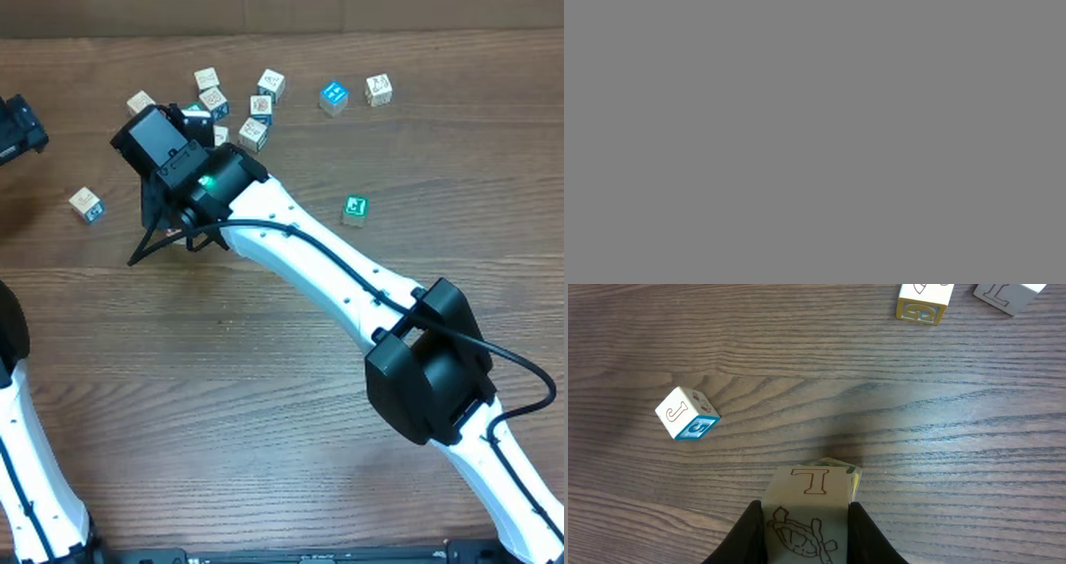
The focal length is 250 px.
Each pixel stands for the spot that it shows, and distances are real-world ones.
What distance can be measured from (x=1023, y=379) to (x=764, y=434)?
0.607 ft

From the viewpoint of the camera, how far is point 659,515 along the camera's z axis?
0.228m

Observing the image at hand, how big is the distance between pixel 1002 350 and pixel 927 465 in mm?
91

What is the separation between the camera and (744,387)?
0.701 ft

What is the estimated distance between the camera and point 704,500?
0.217m

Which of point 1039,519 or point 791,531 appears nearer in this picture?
point 791,531

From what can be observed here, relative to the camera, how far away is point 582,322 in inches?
10.55

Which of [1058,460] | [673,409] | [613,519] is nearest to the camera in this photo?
[1058,460]

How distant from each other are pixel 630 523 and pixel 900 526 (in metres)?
0.244

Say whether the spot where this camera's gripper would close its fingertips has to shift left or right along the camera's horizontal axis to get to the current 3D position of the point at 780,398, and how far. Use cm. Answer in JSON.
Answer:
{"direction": "left", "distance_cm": 2.8}

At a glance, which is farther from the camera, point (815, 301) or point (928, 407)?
point (815, 301)

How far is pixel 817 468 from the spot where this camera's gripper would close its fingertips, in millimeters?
21

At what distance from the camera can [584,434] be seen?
25.8 centimetres

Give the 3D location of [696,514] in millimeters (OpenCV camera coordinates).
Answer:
(-103, 80, 219)

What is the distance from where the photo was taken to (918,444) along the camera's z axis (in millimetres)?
177

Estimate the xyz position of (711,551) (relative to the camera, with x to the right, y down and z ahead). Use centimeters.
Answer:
(-8.8, 10.9, 21.3)

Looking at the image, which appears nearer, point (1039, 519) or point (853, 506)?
point (853, 506)

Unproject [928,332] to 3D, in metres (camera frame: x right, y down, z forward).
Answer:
(0.081, -0.065, 0.179)

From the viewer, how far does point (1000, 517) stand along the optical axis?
0.161 metres

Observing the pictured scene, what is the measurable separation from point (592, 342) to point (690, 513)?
0.210 m

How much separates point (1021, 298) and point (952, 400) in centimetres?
7.0

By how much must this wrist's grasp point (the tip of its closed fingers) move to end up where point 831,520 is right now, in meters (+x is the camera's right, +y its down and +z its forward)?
(0.005, -0.004, -0.014)

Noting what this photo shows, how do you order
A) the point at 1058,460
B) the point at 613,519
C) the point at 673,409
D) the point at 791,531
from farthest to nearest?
the point at 613,519
the point at 673,409
the point at 1058,460
the point at 791,531

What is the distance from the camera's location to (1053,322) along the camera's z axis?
0.526 ft

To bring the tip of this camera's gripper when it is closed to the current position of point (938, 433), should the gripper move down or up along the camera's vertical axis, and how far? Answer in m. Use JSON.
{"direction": "up", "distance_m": 0.027}

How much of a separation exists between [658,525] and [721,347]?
6.71 inches

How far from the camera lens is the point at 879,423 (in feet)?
0.604
